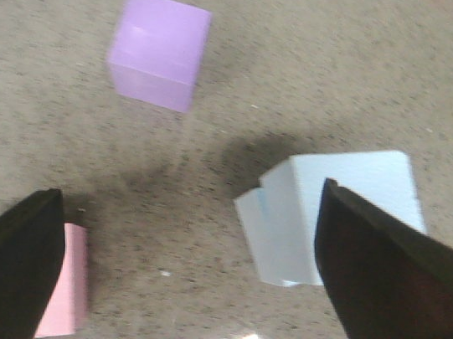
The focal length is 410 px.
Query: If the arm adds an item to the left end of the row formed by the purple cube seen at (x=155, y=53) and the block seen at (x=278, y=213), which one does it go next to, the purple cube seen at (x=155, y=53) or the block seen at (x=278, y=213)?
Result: The purple cube
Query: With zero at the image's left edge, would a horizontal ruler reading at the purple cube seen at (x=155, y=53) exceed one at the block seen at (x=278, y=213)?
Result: No
